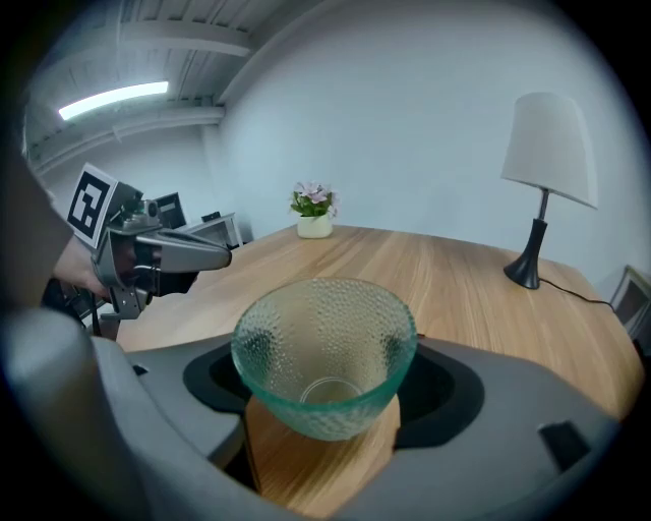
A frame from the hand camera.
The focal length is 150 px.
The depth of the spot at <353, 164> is 85.0 centimetres.
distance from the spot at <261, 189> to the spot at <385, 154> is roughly 131.0 centimetres
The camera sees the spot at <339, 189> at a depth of 99.6 centimetres.
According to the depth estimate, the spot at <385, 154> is 71.0 centimetres from the camera.
